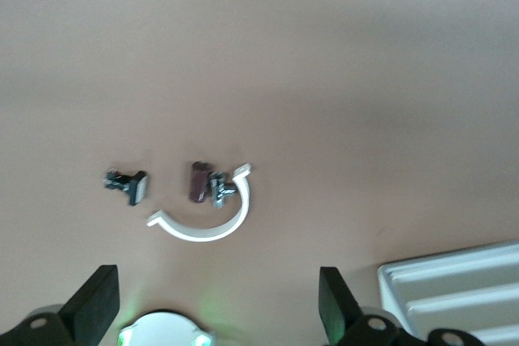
the white handle axial distance ahead of gripper: 0.411 m
required lateral move for the white handle: Left
